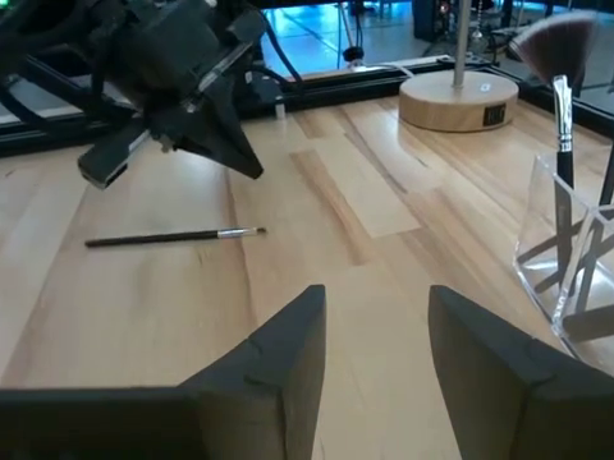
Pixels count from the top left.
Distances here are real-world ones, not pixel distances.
The distance of the spot at pixel (178, 243) from the spot at pixel (456, 243) is about 0.21m.
The distance of the spot at pixel (383, 313) from the spot at pixel (380, 69) is about 0.48m.
The distance of the spot at pixel (150, 58) from the spot at pixel (317, 86) is about 0.34m.
Of the two, the spot at pixel (461, 307) and the spot at pixel (150, 58), the farther is the spot at pixel (150, 58).
From the lens, the spot at pixel (383, 313) is about 0.24m away.
In this image, the spot at pixel (317, 86) is behind the spot at pixel (178, 243) by roughly 0.25m.
